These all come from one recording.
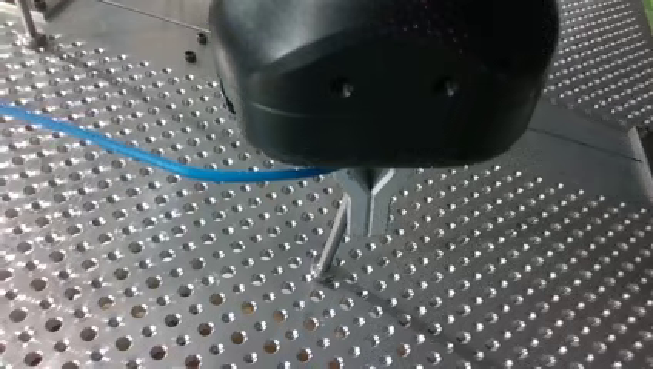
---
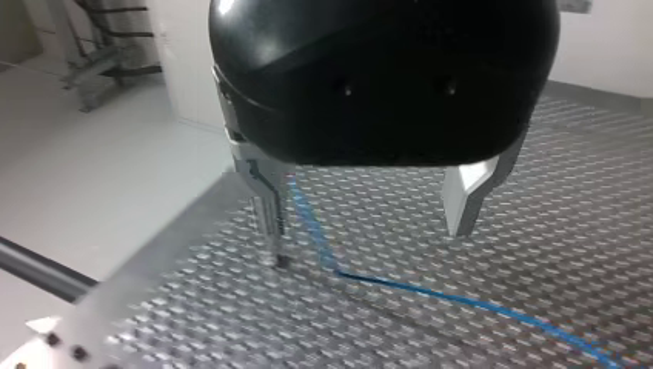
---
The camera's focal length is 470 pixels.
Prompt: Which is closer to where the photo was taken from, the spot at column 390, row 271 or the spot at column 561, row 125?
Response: the spot at column 390, row 271

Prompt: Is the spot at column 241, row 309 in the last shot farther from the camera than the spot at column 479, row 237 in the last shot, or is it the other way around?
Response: I'd go with the spot at column 479, row 237 in the last shot.

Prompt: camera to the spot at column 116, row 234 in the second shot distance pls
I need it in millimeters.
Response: The depth is 1447 millimeters.

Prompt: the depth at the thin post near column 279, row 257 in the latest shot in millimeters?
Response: It's about 460 millimeters away.

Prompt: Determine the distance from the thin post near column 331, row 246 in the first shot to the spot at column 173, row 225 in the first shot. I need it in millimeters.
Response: Roughly 111 millimeters in a straight line.

